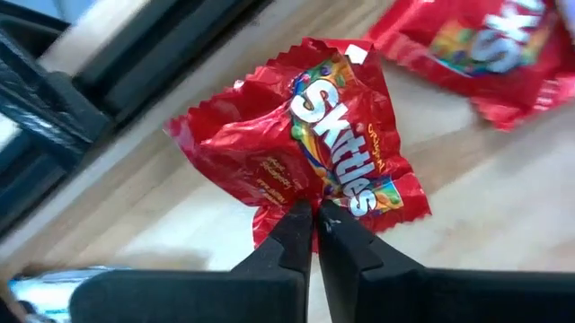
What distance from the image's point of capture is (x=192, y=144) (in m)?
0.089

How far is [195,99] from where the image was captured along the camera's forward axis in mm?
114

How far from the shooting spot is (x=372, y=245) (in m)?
0.070

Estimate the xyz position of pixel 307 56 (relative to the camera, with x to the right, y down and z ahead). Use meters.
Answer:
(0.005, -0.032, 0.087)

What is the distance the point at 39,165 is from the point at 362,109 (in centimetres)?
12.0

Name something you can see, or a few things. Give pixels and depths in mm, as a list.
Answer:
- red candy packet [305,135]: 88 mm

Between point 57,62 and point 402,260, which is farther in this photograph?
point 57,62

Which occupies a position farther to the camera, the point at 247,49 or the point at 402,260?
the point at 247,49

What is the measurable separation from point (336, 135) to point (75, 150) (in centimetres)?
8.4

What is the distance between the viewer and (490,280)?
0.035 m

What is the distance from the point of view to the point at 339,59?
3.38 inches

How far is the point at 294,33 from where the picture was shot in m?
0.105

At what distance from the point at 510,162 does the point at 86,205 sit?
0.570ft

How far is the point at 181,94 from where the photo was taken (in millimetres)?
114

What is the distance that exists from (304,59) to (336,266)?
0.196 ft

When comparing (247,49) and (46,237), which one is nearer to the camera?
(247,49)

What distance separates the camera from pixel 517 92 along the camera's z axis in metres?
0.093

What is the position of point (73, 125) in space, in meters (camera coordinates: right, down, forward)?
(-0.070, -0.013, 0.093)
